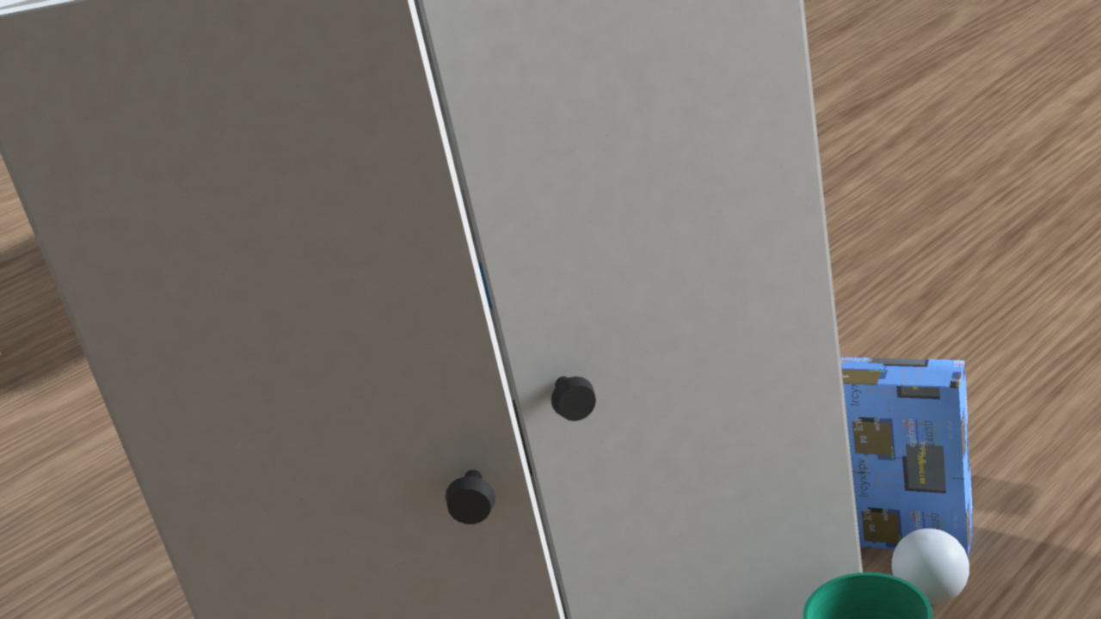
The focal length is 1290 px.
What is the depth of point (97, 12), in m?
0.606
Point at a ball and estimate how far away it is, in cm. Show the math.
Location: (931, 564)
Opposite edges: (901, 539), (962, 587)
Size in the image = √((962 - 901)² + (587 - 539)²) = 78 px
Actual size ≈ 5.5 cm
Depth = focal length · actual size / size in the image = 1290 · 5.5 / 78 = 91.0 cm
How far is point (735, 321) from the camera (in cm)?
82.0
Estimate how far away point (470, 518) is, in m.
0.704
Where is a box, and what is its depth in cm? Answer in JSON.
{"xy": [908, 448], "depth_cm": 99.5}
